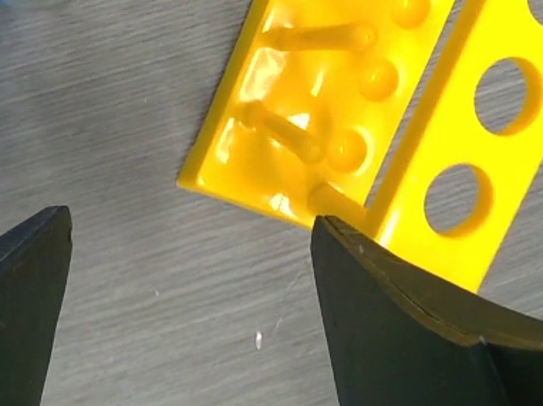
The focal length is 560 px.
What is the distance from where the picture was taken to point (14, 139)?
207 millimetres

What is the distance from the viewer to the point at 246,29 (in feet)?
0.714

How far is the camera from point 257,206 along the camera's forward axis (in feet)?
0.760

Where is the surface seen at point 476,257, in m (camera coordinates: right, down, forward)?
(0.058, 0.015, 0.170)

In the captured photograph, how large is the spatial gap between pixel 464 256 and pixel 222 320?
12.2 centimetres

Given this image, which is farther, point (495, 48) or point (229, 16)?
point (229, 16)

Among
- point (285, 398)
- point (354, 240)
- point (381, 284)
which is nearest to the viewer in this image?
point (381, 284)

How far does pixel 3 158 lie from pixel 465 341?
190 millimetres

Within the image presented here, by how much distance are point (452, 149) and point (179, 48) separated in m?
0.114

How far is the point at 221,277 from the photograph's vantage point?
25.0 cm

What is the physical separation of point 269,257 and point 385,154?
0.229 feet

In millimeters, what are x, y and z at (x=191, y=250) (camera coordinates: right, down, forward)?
(-35, 21, 242)

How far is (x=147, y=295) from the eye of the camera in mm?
242

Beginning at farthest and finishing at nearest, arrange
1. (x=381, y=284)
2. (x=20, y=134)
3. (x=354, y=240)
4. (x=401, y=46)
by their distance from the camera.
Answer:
1. (x=401, y=46)
2. (x=20, y=134)
3. (x=354, y=240)
4. (x=381, y=284)

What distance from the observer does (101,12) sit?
0.205 metres

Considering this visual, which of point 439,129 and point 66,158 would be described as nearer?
point 439,129

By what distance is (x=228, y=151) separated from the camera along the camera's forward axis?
8.68 inches

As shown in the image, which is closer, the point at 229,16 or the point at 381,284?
the point at 381,284

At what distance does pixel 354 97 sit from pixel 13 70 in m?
0.136

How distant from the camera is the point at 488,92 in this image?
26.5 cm

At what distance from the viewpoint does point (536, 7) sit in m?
0.261

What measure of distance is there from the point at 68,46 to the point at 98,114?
29mm

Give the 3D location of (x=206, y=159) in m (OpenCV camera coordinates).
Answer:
(-0.026, -0.017, 0.219)
